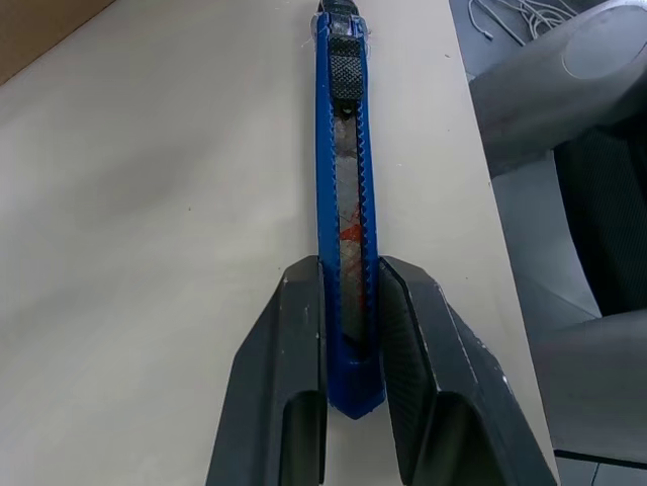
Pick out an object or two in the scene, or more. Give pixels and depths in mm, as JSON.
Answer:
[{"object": "cutter", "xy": [344, 203], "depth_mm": 102}]

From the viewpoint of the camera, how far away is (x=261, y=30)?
127mm

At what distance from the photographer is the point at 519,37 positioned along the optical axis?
3.382 feet

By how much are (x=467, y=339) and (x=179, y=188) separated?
82mm

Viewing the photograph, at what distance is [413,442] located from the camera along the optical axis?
0.065 m

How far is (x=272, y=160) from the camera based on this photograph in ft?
0.362

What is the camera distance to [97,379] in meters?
0.093

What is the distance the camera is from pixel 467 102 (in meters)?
0.130

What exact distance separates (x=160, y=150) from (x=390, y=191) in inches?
2.62

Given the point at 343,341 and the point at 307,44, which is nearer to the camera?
the point at 343,341

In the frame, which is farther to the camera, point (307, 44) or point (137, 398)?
point (307, 44)

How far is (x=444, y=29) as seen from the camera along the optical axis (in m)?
0.139

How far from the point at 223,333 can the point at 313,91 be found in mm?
74

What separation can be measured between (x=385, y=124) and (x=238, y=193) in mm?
51

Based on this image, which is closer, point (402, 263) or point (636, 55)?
point (402, 263)

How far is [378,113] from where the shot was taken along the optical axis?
124mm

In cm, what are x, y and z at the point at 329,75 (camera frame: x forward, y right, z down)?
(10.9, 0.2, -4.6)

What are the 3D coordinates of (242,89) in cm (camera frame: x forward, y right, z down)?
(11.9, -2.4, -4.6)
